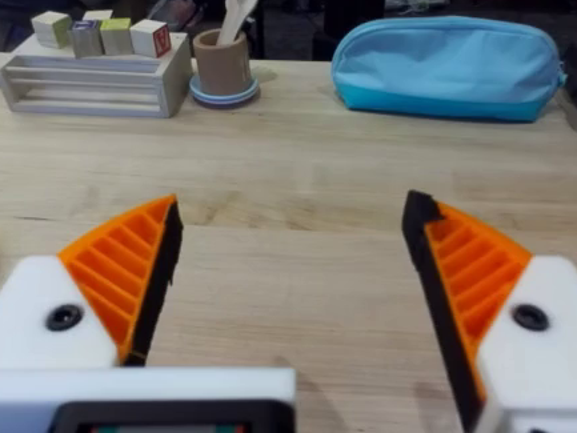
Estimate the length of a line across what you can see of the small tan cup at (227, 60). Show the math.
True span ~ 5.6 cm
Edge pixels: (197, 65), (249, 58)
Apparent span = sqrt((249 - 197)**2 + (65 - 58)**2) = 52 px
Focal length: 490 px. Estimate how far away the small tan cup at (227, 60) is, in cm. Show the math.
Depth = focal length * true span / apparent span = 490 * 5.6 / 52 = 52.8 cm
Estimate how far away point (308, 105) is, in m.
0.554
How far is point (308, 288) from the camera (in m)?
0.355
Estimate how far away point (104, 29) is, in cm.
52.1
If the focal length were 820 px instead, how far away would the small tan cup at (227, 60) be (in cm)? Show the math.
Depth = focal length * true span / apparent span = 820 * 5.6 / 52 = 88.3 cm
